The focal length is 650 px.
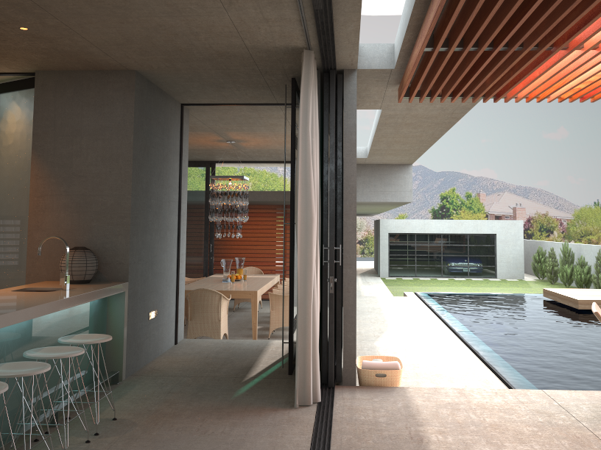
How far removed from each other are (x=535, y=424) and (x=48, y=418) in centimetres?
352

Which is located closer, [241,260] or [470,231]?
[470,231]

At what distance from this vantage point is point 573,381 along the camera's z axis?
302 inches

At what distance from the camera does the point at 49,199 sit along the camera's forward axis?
6.34 m

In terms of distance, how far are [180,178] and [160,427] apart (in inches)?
151

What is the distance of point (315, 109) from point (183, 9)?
5.38 ft

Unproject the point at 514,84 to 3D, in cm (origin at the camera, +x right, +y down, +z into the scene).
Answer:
(198, -129, 589)

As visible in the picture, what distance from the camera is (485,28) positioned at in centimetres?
452

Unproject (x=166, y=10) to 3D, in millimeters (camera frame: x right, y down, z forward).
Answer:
(-947, -1509, 4487)

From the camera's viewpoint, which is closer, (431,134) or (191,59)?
(191,59)

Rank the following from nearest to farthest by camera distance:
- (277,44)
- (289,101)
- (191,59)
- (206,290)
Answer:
1. (277,44)
2. (191,59)
3. (289,101)
4. (206,290)

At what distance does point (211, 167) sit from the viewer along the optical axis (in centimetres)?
1541

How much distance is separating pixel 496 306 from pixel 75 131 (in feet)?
35.8

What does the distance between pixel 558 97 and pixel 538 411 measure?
3063mm

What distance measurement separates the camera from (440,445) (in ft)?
14.8

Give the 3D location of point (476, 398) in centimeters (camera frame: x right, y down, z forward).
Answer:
(150, 148, 569)

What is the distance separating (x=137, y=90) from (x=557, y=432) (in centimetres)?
472

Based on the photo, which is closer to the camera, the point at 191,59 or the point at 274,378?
the point at 191,59

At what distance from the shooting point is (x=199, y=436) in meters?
4.63

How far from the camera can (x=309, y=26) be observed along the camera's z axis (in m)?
4.80

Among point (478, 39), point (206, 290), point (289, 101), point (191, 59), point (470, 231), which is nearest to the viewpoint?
point (478, 39)

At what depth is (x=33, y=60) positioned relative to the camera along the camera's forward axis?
596 centimetres

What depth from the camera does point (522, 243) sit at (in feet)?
101
